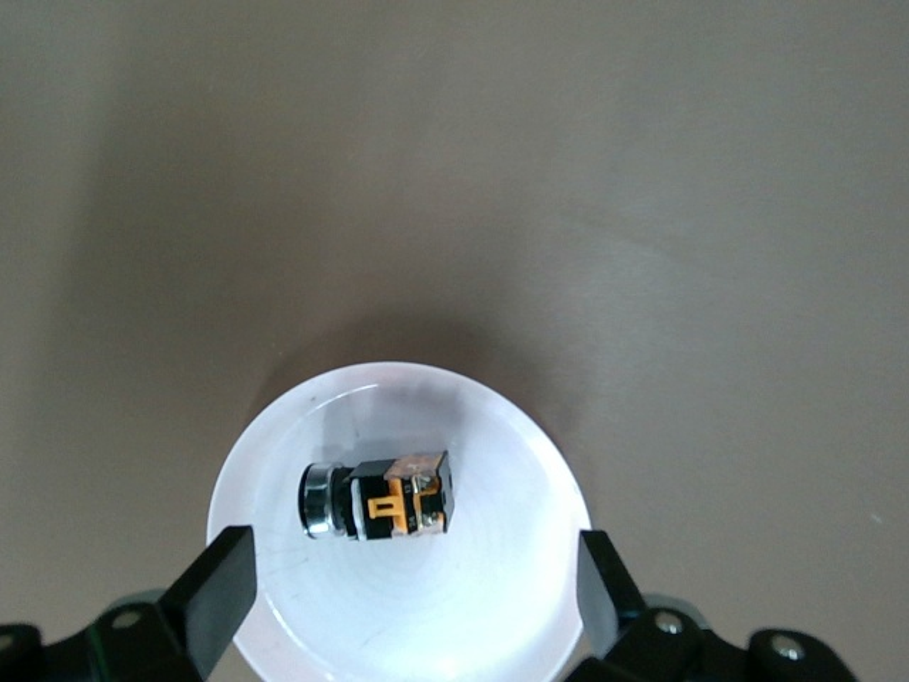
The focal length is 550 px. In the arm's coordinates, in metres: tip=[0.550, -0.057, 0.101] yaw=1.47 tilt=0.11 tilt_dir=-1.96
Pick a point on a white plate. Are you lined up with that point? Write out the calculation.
White plate: at (472, 603)
Going straight down, the gripper lands at: (456, 449)
Error right in the picture: about 0.007 m
Error up in the picture: about -0.078 m
Picture right, in the arm's axes = (cos(yaw), sin(yaw)) = (cos(1.47), sin(1.47)) = (0.101, 0.995)
Picture up, in the arm's axes = (-sin(yaw), cos(yaw)) = (-0.995, 0.101)
Move = error right * picture right + error up * picture up = 0.007 * (0.101, 0.995) + (-0.078) * (-0.995, 0.101) = (0.078, -0.001) m
Target = tip + move = (0.550, -0.057) + (0.078, -0.001) = (0.628, -0.058) m
Distance to move = sqrt(0.078^2 + (-0.001)^2) = 0.078 m
Lined up (within 0.02 m)? 0.078 >= 0.02, so no
